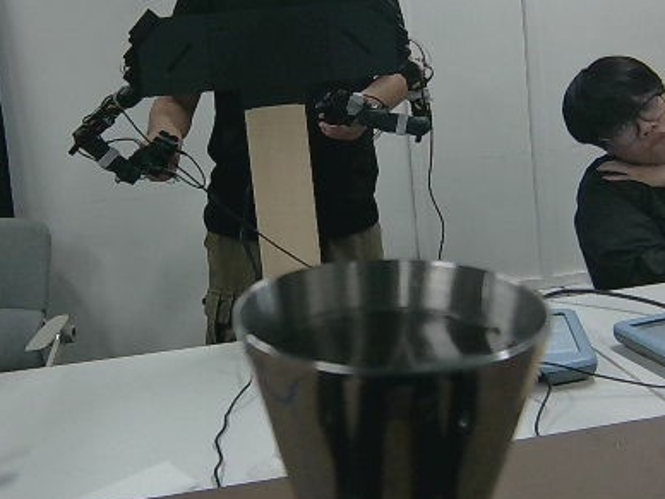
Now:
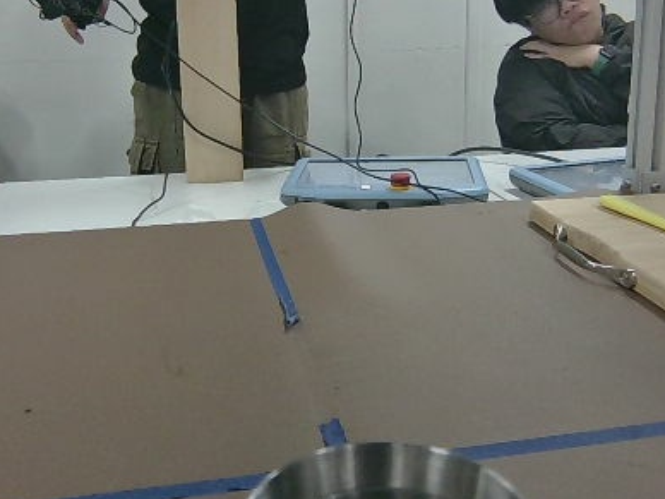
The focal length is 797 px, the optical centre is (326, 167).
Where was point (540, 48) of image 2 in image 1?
[619, 169]
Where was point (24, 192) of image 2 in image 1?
[109, 375]
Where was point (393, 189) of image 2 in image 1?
hidden
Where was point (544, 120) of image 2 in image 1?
[634, 248]
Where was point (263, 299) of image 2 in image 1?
out of view
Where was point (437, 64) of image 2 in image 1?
[504, 172]
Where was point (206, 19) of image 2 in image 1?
[283, 187]
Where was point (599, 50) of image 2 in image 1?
out of view
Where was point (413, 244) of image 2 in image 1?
out of view
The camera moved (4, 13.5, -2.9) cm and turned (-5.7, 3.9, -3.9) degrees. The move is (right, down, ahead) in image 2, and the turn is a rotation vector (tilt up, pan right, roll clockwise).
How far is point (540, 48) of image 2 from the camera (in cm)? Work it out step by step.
Match in image 1: (619, 169)
Lens distortion: small
Without the rotation = (619, 169) rotated by (5.7, -3.9, 3.9) degrees = (562, 108)
Parallax in y = 108 - 48 = 60 px
Pixels from centre = 108 - 167 = -59 px
Depth = (focal length × move down - pixels from centre × move ahead) / parallax = (797 × 13.5 - (-59) × (-2.9)) / 60 = (10759.5 - 171.1) / 60 = 10588.4 / 60 = 176.5 cm
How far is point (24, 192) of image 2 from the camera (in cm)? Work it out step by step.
Match in image 1: (109, 375)
Lens distortion: small
Without the rotation = (109, 375) rotated by (5.7, -3.9, 3.9) degrees = (43, 279)
Parallax in y = 279 - 192 = 87 px
Pixels from centre = 279 - 167 = 112 px
Depth = (focal length × move down - pixels from centre × move ahead) / parallax = (797 × 13.5 - 112 × (-2.9)) / 87 = (10759.5 - (-324.8)) / 87 = 11084.3 / 87 = 127.4 cm
